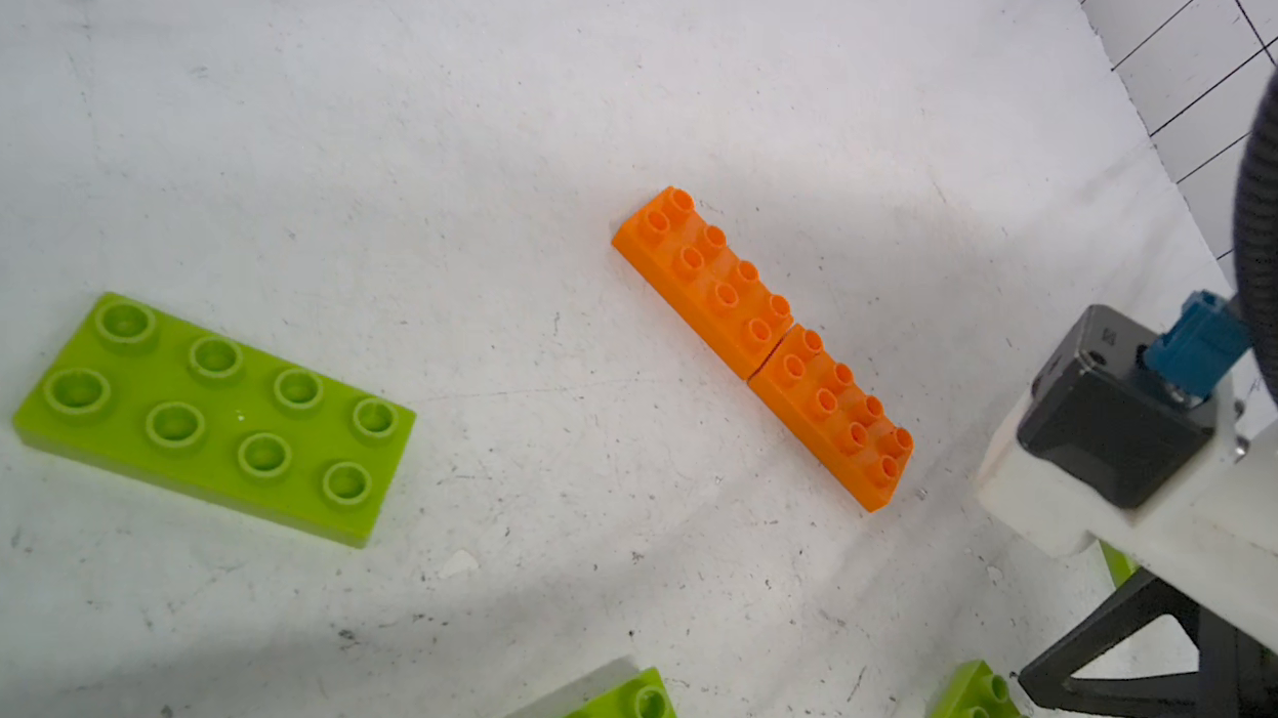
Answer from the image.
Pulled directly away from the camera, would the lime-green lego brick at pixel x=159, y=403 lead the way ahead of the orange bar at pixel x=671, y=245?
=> no
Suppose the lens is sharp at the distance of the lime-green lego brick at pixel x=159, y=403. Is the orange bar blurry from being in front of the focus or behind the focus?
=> behind the focus
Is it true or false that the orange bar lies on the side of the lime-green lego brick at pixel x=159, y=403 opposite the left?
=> true
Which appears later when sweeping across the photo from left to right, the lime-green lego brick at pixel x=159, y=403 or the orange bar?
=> the orange bar
